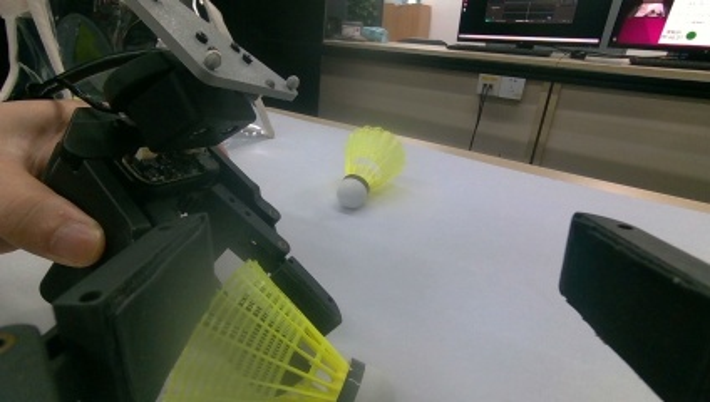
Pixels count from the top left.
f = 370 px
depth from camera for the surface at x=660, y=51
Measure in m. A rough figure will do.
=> 1.4
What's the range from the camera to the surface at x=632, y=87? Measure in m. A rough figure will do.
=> 1.3
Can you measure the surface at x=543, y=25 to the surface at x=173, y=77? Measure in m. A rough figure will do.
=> 1.8
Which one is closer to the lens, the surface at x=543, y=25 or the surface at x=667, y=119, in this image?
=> surface at x=667, y=119
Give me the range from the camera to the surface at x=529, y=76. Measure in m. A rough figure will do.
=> 1.4
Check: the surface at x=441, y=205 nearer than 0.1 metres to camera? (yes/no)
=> No.
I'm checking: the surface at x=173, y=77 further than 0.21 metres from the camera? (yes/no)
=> No.
